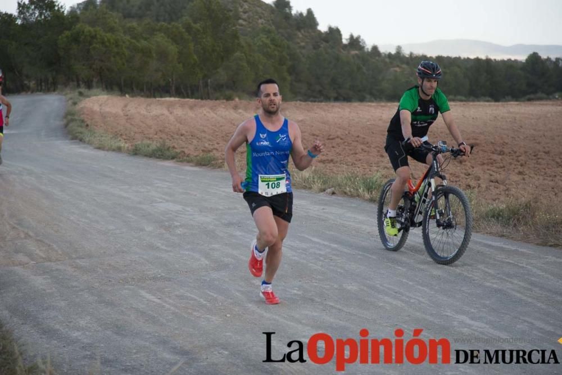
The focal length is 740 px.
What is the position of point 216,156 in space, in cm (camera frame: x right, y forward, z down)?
(-182, 2080, -87)

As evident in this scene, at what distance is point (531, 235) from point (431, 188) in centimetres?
212

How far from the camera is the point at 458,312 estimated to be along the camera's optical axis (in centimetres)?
602

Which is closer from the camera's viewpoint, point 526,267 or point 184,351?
point 184,351

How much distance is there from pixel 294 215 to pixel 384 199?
7.54ft

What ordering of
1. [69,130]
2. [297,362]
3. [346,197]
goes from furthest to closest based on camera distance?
[69,130] > [346,197] > [297,362]

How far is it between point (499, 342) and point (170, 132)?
96.7ft

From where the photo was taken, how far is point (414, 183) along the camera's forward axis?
1469 centimetres

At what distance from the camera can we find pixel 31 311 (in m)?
6.16

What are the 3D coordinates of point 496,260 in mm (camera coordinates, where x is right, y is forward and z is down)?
(2330, 8031, 784)

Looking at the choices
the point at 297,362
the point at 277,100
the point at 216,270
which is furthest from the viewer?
the point at 216,270

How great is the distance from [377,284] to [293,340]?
75.1 inches

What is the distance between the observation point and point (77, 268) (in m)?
7.73

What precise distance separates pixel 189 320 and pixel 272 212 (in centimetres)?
115

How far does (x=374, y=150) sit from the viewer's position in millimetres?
25266

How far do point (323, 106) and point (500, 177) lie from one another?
4486 cm

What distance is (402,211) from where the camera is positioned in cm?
865

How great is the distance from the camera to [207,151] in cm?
2347

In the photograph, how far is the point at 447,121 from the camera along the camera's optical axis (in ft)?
27.4

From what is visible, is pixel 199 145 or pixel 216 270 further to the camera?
pixel 199 145

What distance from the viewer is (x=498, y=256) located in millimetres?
8203

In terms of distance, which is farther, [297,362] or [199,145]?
[199,145]

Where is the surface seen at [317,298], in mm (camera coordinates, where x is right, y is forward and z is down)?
(319, 6531, 973)
